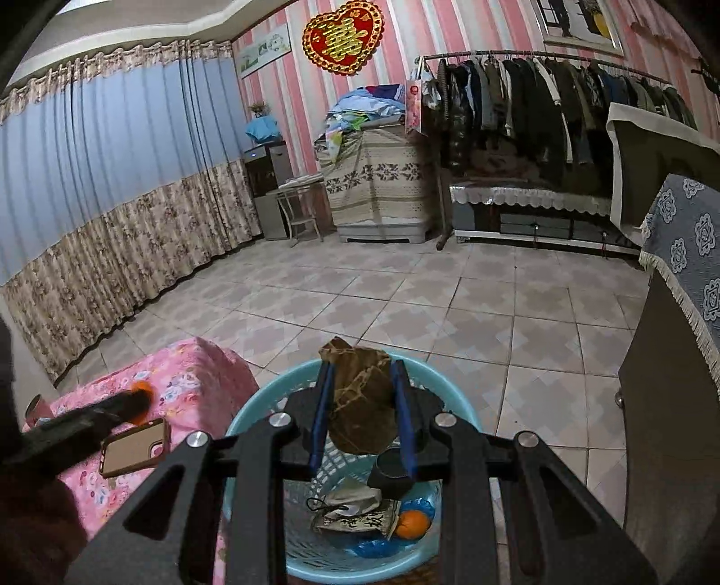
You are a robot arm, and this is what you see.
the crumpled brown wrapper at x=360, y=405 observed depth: 0.10 m.
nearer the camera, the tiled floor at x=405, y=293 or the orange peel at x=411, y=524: The orange peel.
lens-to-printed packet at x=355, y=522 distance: 0.27 m.
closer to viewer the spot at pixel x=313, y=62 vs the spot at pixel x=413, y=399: The spot at pixel x=413, y=399.
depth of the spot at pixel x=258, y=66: 2.07 m.
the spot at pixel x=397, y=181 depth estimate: 1.75 m.
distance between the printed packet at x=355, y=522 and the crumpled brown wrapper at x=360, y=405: 0.31 m.
